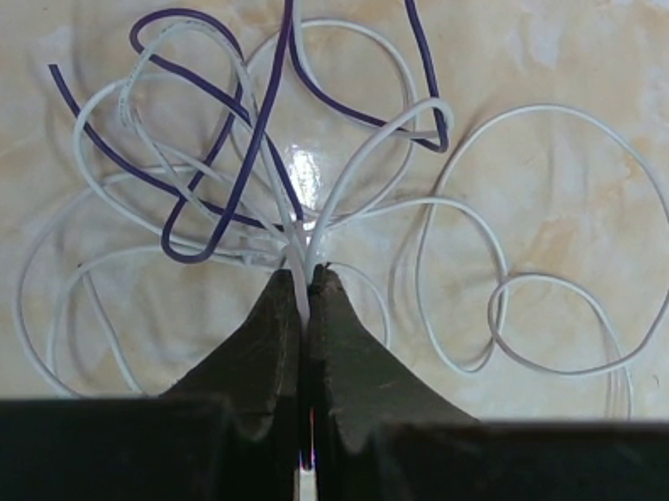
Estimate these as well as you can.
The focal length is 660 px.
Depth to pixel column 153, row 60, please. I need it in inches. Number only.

6.4

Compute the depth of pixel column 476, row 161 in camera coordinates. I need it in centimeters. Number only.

20.8

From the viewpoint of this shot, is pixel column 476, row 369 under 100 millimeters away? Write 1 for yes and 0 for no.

0

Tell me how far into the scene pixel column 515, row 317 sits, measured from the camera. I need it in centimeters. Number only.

22.2

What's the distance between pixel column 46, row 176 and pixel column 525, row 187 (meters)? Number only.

0.146

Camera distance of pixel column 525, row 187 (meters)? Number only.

0.218

